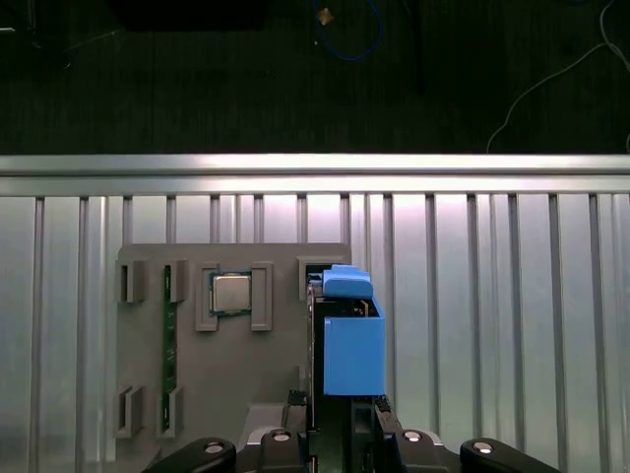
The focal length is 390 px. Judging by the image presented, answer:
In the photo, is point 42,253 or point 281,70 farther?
point 281,70

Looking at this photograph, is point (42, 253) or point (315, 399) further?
point (42, 253)

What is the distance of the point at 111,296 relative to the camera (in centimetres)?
34.2

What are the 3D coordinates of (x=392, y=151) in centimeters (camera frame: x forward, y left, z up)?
(117.1, -23.1, 26.9)

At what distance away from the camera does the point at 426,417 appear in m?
0.349

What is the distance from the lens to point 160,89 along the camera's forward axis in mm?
1151

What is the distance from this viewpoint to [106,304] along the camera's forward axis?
0.343m

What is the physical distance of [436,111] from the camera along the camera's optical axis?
118.5cm

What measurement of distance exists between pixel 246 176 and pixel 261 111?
0.872m

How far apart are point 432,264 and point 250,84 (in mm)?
987

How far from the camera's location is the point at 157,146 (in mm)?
1145

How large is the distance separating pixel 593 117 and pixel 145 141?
54.60 inches

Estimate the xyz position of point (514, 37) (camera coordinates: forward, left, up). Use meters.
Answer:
(1.218, -0.629, 0.641)

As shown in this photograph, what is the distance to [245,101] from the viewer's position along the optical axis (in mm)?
1158

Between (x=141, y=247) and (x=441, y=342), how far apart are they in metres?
0.282

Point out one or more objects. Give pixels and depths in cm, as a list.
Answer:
- disk [349, 350]: 12.3 cm
- processor chip [231, 293]: 33.4 cm
- memory stick [169, 346]: 32.5 cm
- fixture [276, 379]: 34.0 cm

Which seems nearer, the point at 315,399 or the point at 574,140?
the point at 315,399

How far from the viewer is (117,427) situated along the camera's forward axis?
311mm
